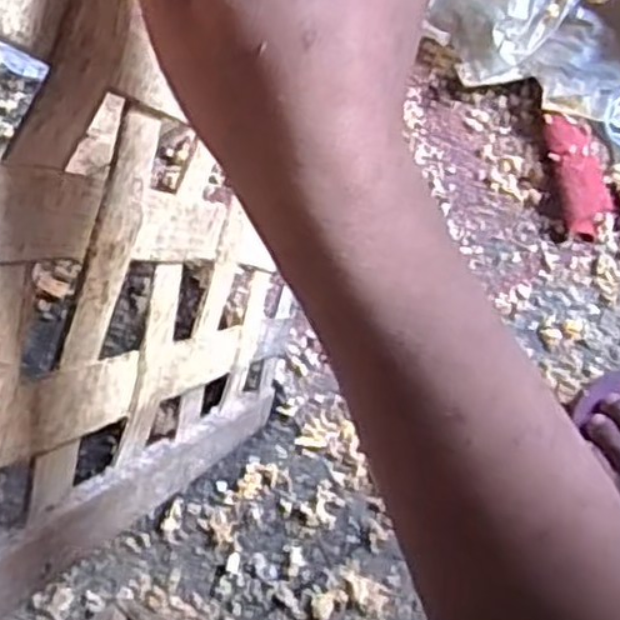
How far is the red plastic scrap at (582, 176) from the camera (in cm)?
72.7
